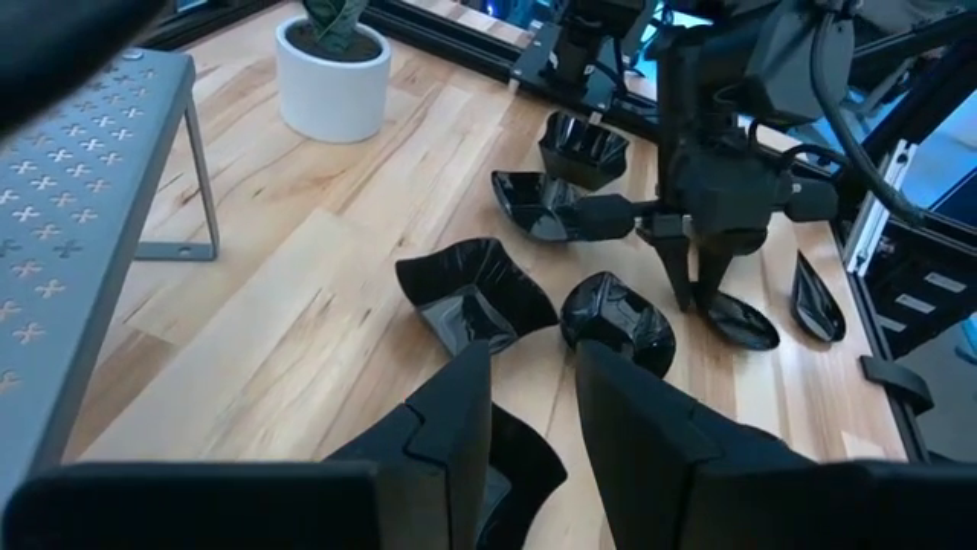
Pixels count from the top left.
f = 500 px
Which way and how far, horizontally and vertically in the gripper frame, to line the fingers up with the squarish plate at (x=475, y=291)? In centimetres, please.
left by 2.3 centimetres, down by 7.4 centimetres
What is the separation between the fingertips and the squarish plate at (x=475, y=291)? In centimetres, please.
approx 24.9 centimetres
